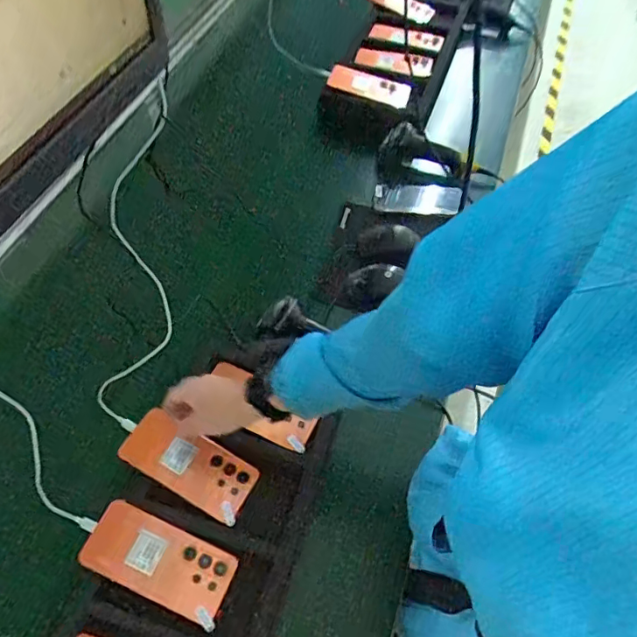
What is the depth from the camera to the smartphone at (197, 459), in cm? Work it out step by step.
Opposite edges: (133, 430), (245, 501)
True size across the line of sight ~ 17.0 cm
Size in the image = sqrt((245 - 133)**2 + (501 - 430)**2) = 133 px
Focal length ~ 520 px
Depth = focal length * true size / size in the image = 520 * 17.0 / 133 = 66.5 cm
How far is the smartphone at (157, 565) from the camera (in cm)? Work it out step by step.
Opposite edges: (93, 529), (225, 596)
True size across the line of sight ~ 17.2 cm
Size in the image = sqrt((225 - 93)**2 + (596 - 529)**2) = 148 px
Depth = focal length * true size / size in the image = 520 * 17.2 / 148 = 60.4 cm
